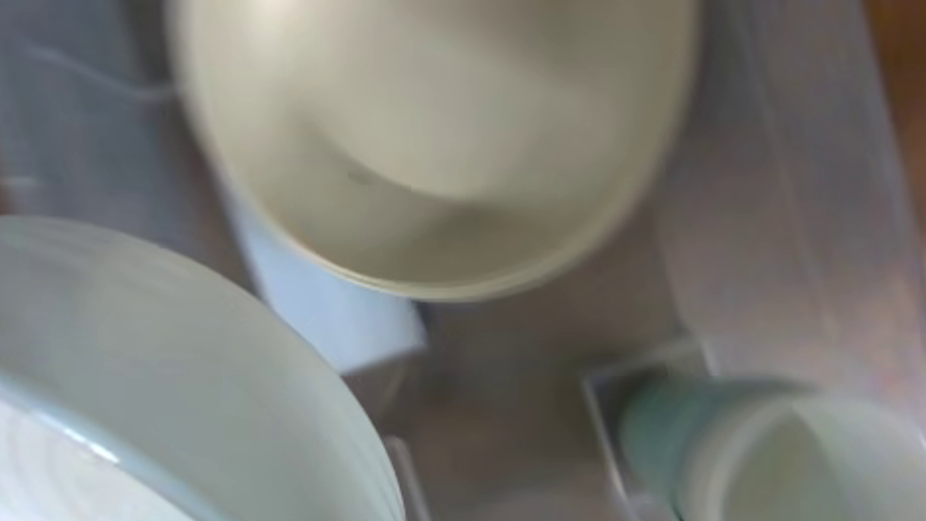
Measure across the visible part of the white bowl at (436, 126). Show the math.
True size ≈ 19.2 cm
Edge pixels: (207, 147), (668, 147)
Apparent size = 668 - 207 = 461 px
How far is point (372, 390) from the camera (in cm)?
34.5
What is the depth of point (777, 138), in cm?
33.9
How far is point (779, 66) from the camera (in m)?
0.336
